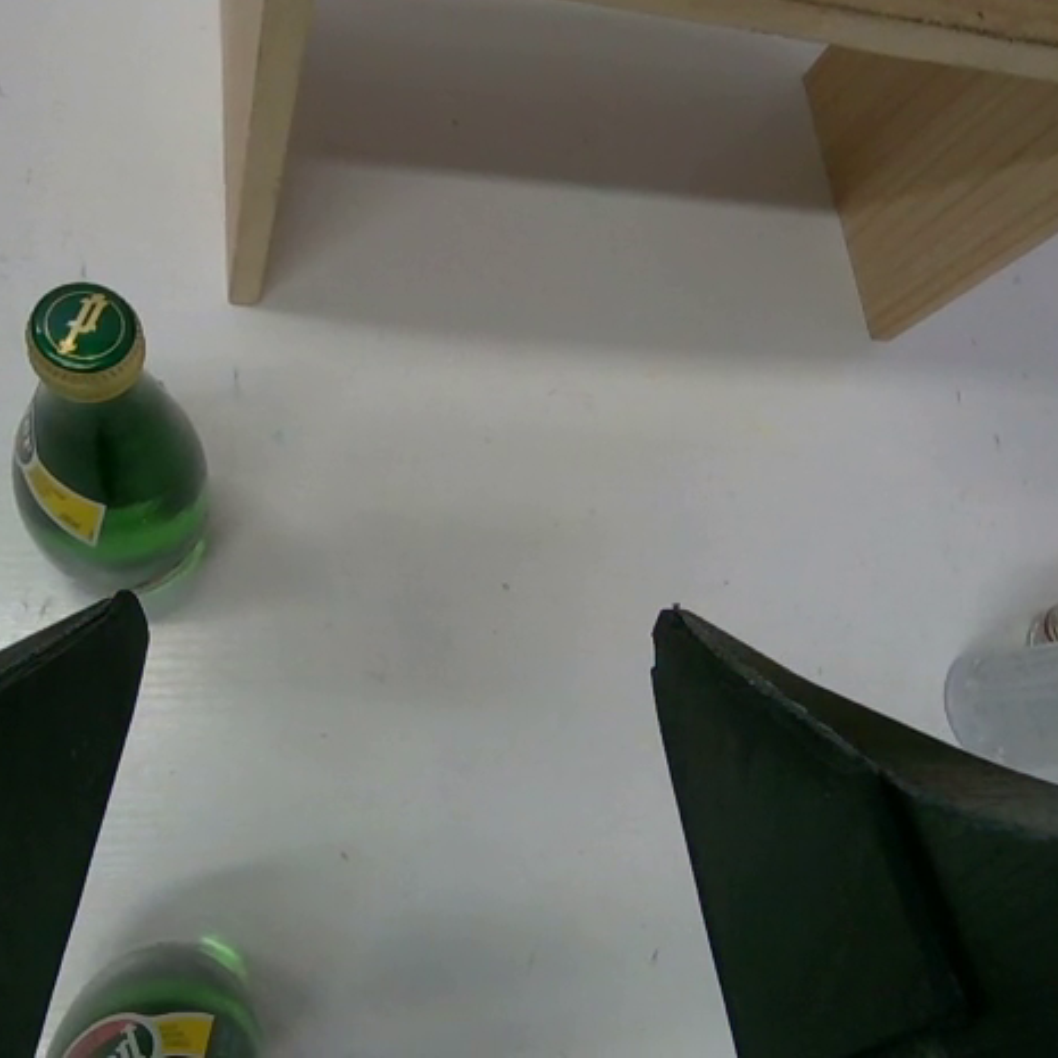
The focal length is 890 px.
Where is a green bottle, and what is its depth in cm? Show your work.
Pixel: (108, 472)
Edge pixels: (17, 436), (196, 436)
Span in the image = 196 - 17 = 179 px
Actual span ~ 5.7 cm
Depth = focal length * actual span / span in the image = 890 * 5.7 / 179 = 28.3 cm
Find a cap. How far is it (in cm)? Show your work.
Pixel: (83, 331)
Edge pixels: (86, 283), (86, 401)
Span in the image = 401 - 283 = 118 px
Actual span ~ 2.9 cm
Depth = focal length * actual span / span in the image = 890 * 2.9 / 118 = 21.9 cm
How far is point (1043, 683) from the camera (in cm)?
42.8
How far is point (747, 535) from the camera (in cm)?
47.7
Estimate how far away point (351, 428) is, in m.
0.43
